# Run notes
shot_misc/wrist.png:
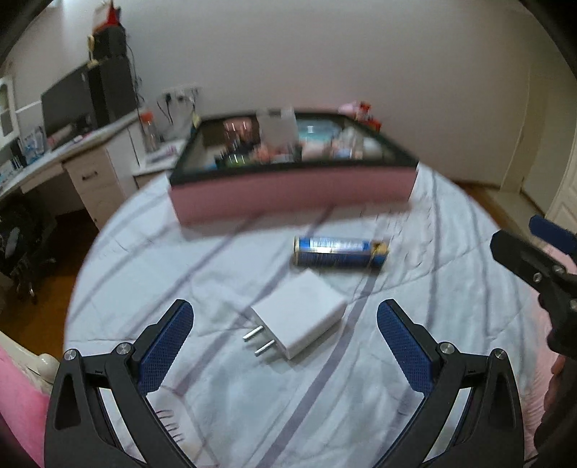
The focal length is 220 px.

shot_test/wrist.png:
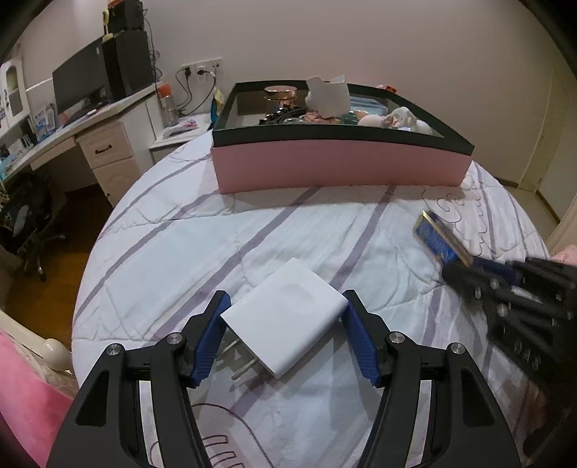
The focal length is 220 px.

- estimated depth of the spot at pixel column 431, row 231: 14 cm.
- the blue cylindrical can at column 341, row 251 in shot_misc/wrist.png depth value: 17 cm.
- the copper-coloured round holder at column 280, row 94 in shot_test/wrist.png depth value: 24 cm.
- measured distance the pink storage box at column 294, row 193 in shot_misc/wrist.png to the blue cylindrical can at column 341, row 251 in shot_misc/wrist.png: 8 cm.
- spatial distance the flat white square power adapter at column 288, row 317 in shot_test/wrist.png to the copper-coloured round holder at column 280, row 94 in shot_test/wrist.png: 26 cm.
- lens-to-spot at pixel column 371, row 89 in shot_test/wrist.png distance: 31 cm.
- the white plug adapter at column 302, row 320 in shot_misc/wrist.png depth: 12 cm.
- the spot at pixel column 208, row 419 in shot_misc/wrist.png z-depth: 9 cm.
